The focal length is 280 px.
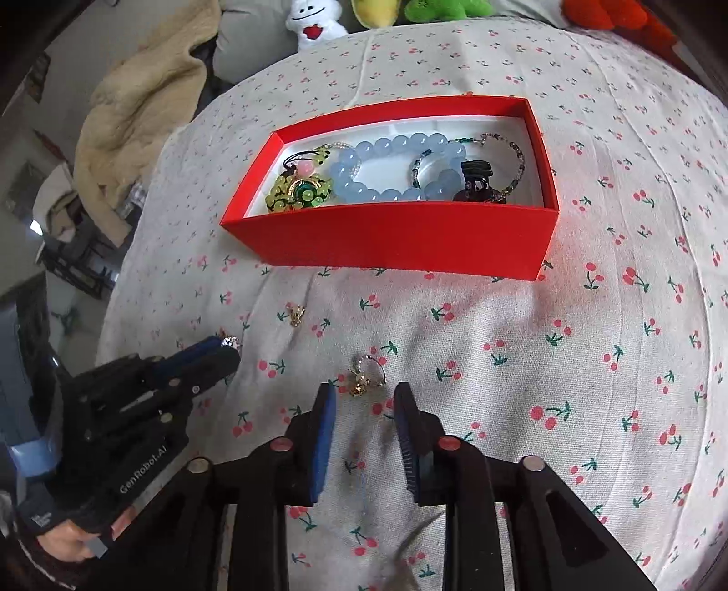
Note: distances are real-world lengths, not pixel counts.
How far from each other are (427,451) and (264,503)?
47mm

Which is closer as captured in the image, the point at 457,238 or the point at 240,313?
the point at 457,238

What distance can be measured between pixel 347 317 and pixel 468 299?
66 mm

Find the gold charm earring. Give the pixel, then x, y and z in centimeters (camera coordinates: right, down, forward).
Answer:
(365, 375), at (0.0, 2.8, 14.0)

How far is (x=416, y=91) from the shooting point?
0.670 feet

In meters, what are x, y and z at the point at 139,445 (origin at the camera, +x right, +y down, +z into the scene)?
(-0.096, 0.053, 0.081)

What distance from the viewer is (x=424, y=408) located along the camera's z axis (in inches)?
4.92

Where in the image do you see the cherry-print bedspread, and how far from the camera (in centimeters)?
(592,364), 9.7 centimeters

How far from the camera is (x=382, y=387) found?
13.5cm

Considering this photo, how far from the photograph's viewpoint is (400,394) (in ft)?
0.348

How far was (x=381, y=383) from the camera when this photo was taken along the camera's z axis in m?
0.136

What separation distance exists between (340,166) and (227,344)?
0.422 ft

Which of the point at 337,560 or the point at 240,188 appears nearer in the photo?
the point at 337,560

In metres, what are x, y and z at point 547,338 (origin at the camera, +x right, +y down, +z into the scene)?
(0.084, 0.008, 0.110)

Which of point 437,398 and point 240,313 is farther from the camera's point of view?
point 240,313

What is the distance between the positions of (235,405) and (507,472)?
158mm

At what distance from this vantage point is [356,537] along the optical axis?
0.107m

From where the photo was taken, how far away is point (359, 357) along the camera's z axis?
0.476 ft

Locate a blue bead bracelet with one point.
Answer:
[386, 153]

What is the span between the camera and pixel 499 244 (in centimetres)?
10.8

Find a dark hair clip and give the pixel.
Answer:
(476,181)

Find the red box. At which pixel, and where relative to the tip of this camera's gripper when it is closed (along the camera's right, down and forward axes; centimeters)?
(391,235), offset (1.1, -7.5, -0.4)
